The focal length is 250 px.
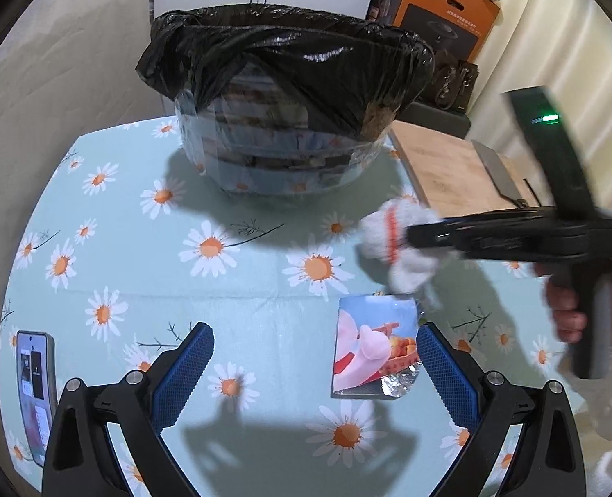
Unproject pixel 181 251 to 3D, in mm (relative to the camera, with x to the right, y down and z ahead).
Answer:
(-122, 2, 225)

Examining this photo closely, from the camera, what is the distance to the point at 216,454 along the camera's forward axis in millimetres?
139

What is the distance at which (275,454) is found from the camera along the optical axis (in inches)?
5.79

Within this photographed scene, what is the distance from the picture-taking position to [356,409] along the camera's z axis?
175 millimetres

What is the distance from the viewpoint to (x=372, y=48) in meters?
0.114

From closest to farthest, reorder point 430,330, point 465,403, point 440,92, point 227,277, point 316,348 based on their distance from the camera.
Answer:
point 465,403
point 430,330
point 316,348
point 227,277
point 440,92

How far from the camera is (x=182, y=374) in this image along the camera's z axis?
0.078 meters

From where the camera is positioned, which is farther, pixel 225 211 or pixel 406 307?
pixel 225 211

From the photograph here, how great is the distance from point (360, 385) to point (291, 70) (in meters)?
0.207

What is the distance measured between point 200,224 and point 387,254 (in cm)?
18.3

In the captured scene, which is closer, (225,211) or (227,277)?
(227,277)

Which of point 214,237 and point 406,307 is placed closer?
point 406,307

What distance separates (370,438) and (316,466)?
0.168ft

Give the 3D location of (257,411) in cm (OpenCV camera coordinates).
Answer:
(-3.9, 12.7, 16.5)

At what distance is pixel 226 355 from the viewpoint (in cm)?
18.5

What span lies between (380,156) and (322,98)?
9.20 inches

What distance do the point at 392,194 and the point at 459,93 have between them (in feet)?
2.757

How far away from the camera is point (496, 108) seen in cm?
68.5

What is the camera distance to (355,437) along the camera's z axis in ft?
0.530

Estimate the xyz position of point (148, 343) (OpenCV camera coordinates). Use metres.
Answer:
(-0.137, 0.081, 0.176)

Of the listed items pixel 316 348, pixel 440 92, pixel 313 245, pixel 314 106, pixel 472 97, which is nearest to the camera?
pixel 314 106

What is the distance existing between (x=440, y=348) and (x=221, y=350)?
0.542 feet

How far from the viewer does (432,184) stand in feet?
1.007
